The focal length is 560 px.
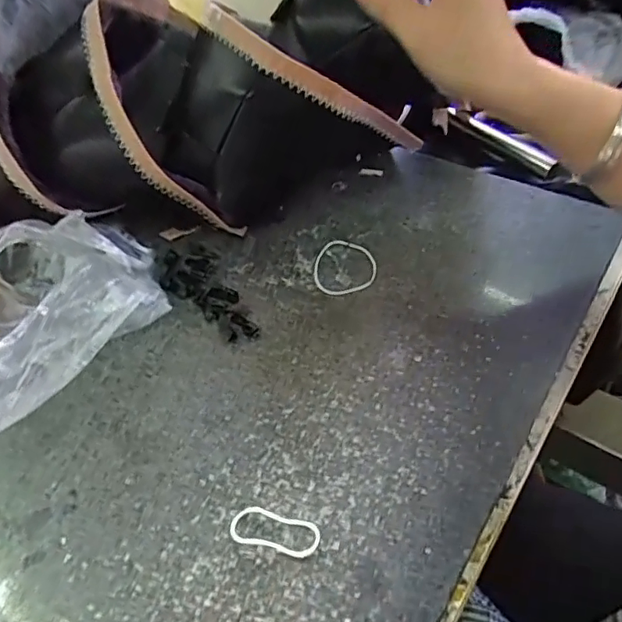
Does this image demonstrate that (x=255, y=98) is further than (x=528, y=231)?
No

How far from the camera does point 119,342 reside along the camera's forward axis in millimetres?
420

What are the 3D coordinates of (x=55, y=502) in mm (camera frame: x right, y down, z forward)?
(-155, 116, 343)

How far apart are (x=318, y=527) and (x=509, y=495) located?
0.119m

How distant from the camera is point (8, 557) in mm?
324

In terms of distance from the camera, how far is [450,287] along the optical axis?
16.92 inches

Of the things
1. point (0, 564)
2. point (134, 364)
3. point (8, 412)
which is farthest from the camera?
point (134, 364)

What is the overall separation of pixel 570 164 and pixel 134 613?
380mm

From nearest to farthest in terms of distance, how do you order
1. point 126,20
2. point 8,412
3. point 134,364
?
point 8,412 < point 134,364 < point 126,20

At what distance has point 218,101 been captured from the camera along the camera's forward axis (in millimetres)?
433

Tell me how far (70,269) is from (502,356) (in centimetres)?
31.4

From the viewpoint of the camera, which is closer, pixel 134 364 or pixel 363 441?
pixel 363 441

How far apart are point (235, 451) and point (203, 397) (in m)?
0.048

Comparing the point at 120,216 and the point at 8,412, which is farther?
the point at 120,216

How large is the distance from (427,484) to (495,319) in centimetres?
13.9

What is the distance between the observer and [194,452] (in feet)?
1.168

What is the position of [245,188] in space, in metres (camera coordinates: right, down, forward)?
(-0.054, -0.102, 0.470)

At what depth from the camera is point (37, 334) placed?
0.397 metres

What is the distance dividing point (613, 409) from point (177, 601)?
85.8 centimetres

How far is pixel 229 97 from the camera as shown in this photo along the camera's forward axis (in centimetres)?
42.8

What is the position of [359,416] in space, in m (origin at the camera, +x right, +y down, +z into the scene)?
(0.031, 0.068, 0.362)

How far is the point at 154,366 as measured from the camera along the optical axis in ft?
1.321

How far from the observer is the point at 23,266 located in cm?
48.8
